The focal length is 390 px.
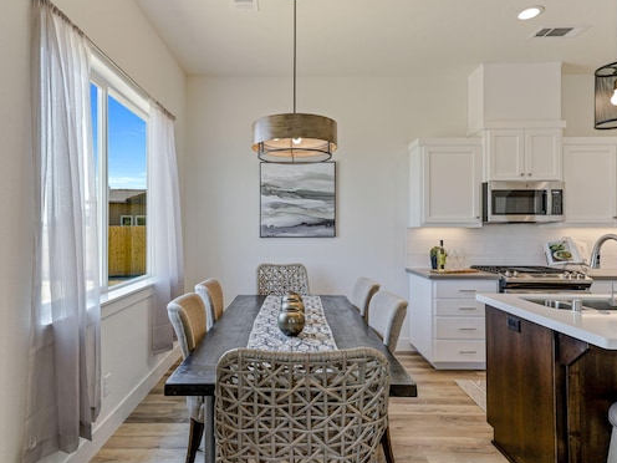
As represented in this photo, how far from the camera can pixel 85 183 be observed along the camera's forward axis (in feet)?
6.44

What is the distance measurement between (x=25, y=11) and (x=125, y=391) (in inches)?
90.5

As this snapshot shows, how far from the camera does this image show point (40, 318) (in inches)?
64.5

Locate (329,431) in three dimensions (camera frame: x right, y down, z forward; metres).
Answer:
(0.06, 0.59, 1.17)

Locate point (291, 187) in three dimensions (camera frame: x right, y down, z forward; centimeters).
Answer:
(-18, -47, 419)

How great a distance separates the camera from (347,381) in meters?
1.15

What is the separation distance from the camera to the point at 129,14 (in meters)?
2.68

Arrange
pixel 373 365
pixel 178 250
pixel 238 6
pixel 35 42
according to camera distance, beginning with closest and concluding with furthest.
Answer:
1. pixel 373 365
2. pixel 35 42
3. pixel 238 6
4. pixel 178 250

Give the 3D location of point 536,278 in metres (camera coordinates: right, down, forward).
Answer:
(2.01, 0.41, 3.61)

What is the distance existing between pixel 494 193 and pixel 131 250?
3343 mm

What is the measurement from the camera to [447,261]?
164 inches

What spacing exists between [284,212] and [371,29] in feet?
6.20

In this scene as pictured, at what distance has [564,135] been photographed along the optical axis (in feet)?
13.9

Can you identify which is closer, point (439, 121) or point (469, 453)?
point (469, 453)

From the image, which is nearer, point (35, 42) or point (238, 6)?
point (35, 42)

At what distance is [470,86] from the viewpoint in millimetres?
4243

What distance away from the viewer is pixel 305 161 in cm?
274

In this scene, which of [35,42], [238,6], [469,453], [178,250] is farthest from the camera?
[178,250]

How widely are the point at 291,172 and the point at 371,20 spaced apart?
163cm

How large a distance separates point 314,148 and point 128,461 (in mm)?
2129

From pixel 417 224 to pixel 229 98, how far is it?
2.37 m

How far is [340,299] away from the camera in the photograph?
293 cm

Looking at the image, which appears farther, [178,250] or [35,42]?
[178,250]
